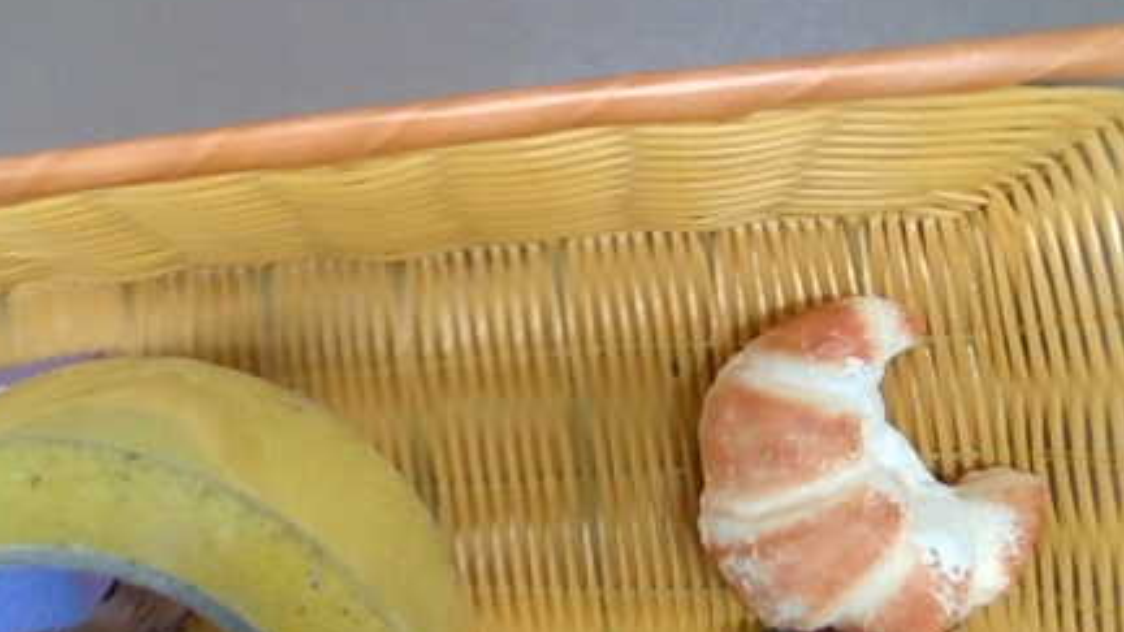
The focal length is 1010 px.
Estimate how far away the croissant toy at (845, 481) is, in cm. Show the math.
Real size ≈ 9.1 cm
Opposite edges: (746, 350), (955, 625)
Apparent size = √((955 - 746)² + (625 - 350)²) = 345 px
Distance from the camera = focal length × real size / apparent size = 1010 × 9.1 / 345 = 26.6 cm
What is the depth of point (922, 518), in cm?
26.2
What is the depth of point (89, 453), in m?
0.117
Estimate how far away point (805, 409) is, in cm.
26.1
